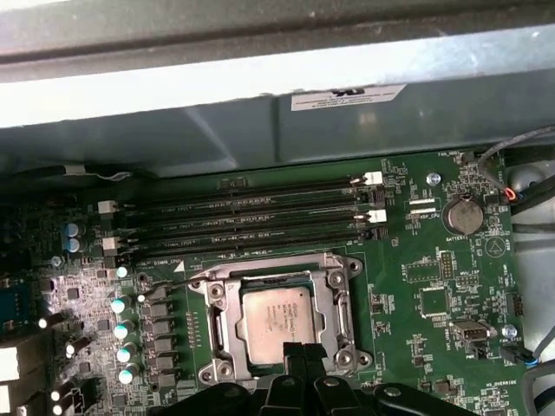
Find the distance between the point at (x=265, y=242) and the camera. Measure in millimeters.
It's roughly 201mm from the lens.
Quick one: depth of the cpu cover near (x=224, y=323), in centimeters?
19.7cm, roughly.
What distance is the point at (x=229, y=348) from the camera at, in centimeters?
Roughly 19.6cm.
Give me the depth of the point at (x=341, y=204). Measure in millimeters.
It's about 200mm away.
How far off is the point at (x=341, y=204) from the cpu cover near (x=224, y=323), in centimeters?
Estimated: 9.6cm.
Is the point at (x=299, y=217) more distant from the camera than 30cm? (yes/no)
no
